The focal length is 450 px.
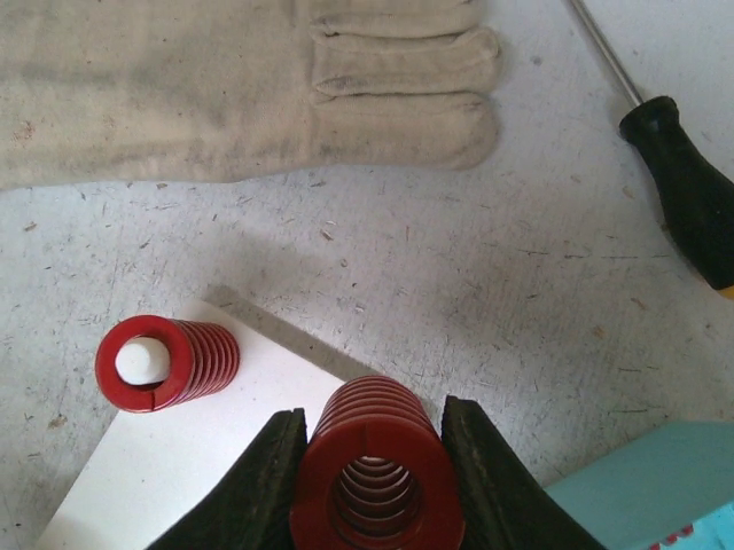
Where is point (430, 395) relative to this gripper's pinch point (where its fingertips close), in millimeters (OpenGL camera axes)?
(29, -21, -101)

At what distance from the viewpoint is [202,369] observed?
152mm

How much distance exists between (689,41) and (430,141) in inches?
6.10

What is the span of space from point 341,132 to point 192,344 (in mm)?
106

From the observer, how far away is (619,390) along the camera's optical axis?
198 mm

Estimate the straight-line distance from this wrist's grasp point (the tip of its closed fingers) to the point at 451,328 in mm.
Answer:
113

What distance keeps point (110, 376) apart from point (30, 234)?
0.120m

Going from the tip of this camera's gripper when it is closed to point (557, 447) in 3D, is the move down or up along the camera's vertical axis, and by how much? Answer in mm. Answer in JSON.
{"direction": "down", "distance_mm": 43}

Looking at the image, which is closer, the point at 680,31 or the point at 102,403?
the point at 102,403

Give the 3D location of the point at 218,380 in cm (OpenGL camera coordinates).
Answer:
(-5.6, -4.2, -17.2)

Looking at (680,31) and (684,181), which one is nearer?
(684,181)

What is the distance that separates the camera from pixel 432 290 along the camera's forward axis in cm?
20.4

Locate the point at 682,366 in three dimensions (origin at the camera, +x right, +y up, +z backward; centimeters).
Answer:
(14.5, -4.2, -20.0)

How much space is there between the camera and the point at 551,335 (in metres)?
0.202

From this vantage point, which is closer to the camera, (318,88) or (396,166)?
(318,88)

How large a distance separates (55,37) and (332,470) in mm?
235

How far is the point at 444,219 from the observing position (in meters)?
0.210

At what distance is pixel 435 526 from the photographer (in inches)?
3.10

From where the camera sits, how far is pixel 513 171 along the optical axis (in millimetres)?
214

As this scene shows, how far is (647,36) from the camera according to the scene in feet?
0.746

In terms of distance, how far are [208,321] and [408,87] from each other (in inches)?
5.40

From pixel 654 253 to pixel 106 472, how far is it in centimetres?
26.5

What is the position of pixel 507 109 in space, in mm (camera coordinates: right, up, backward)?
(71, 81, -219)

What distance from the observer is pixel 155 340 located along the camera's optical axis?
13.5 centimetres

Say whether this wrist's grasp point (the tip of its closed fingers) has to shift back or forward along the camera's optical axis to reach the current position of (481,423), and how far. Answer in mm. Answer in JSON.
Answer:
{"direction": "back", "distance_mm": 17}
